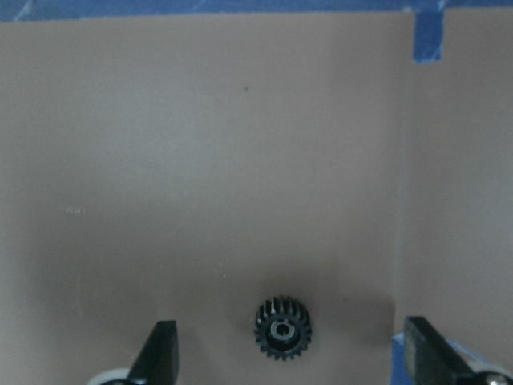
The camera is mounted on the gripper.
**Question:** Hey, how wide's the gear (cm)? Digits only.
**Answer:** 2.1

